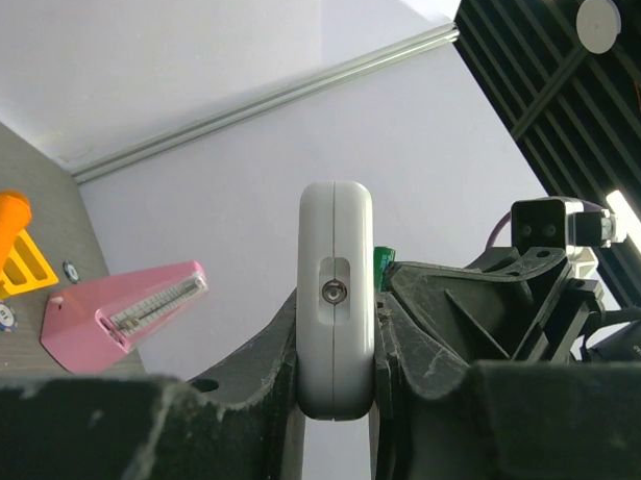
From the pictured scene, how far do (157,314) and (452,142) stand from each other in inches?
29.16

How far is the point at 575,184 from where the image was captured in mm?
2469

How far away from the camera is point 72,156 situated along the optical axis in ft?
3.07

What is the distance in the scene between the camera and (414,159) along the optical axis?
1.02m

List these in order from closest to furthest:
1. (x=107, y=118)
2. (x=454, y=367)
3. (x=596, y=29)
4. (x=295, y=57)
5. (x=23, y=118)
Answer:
(x=454, y=367) < (x=23, y=118) < (x=107, y=118) < (x=295, y=57) < (x=596, y=29)

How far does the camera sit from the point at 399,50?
3.533 ft

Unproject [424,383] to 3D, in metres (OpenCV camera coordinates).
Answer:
(0.017, 0.024, 0.072)

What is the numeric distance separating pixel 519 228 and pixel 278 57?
2.528 feet

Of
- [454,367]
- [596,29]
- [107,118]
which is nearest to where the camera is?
[454,367]

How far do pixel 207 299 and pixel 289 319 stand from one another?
33.09 inches

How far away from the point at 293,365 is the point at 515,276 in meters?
0.18

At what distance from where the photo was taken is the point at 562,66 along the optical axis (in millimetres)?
2177

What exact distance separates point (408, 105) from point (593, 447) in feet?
3.60

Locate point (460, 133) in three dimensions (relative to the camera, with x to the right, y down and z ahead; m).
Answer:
(0.329, -0.249, 1.036)

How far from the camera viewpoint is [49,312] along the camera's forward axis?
605mm

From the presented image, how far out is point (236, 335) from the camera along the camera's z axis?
0.90 metres

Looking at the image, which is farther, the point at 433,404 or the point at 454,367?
the point at 454,367

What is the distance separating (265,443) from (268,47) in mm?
942

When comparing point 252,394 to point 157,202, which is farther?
point 157,202

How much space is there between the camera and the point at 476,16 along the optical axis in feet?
8.85

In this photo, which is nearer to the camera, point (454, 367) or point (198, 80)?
point (454, 367)

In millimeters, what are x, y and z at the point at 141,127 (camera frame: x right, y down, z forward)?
(-366, -231, 951)

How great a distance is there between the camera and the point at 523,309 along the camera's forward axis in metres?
0.24
